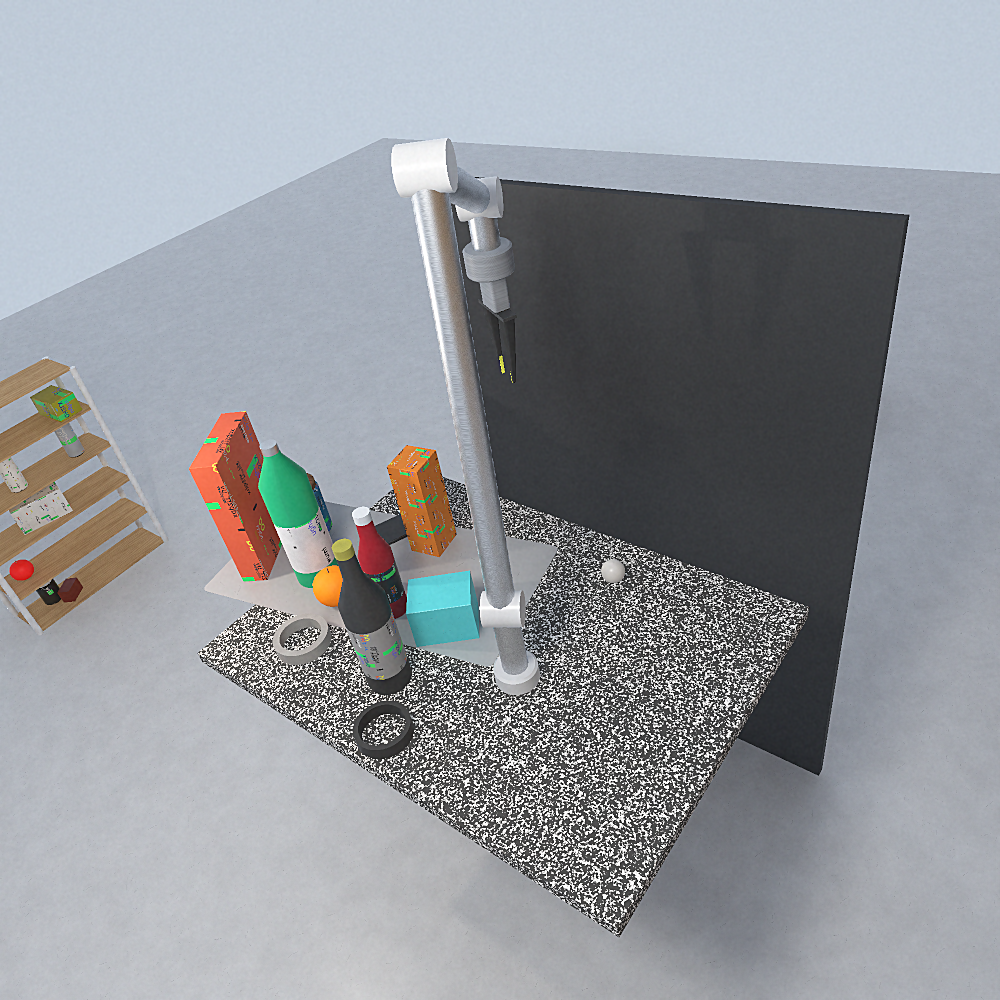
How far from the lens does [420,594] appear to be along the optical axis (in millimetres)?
1409

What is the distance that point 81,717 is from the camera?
2.428 meters

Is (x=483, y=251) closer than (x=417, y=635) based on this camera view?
Yes

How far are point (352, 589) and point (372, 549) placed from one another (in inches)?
6.83

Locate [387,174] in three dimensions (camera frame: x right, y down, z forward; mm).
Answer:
(-849, -2457, 6201)

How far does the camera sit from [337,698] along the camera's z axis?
1370mm

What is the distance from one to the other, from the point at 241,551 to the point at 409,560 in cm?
32.3

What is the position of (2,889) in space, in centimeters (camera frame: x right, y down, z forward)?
(-122.8, 96.1, 202.8)

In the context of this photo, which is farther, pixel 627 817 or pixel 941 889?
pixel 941 889

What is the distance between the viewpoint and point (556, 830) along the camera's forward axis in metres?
1.130

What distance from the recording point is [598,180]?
17.634 feet

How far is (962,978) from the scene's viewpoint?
1.568 metres

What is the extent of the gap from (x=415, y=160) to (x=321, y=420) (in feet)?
9.007

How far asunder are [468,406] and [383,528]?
700 millimetres

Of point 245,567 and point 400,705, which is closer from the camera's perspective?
point 400,705

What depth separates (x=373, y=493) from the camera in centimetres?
307.2

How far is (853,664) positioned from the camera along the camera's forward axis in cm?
215.7

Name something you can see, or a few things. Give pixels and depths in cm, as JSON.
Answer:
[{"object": "box", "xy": [442, 609], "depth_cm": 137.6}, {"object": "bottle", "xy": [379, 561], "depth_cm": 140.7}]
